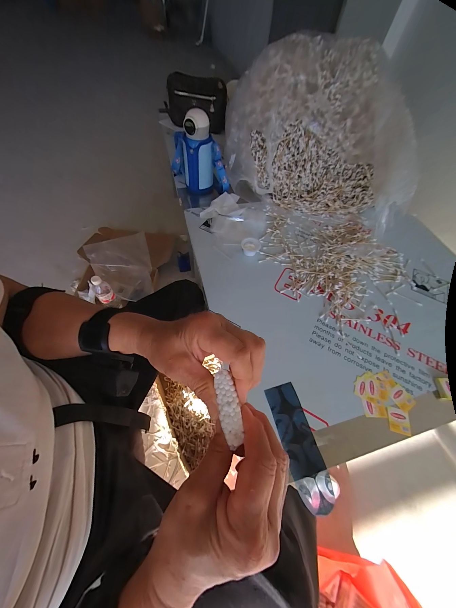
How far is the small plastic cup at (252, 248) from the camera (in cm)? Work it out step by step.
Edge pixels: (240, 245), (261, 245)
Actual span ≈ 5.7 cm
Span in pixels = 261 - 240 = 21 px
Focal length ≈ 210 px
Distance = focal length * actual span / span in pixels = 210 * 5.7 / 21 = 57.0 cm
